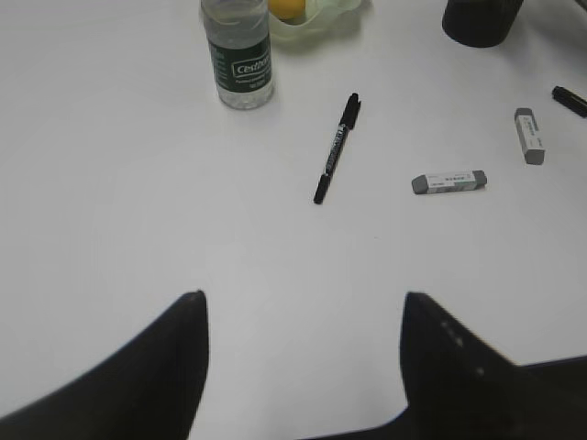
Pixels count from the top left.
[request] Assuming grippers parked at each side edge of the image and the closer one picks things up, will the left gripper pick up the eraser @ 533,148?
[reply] No
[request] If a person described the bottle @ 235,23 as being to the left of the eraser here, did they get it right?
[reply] Yes
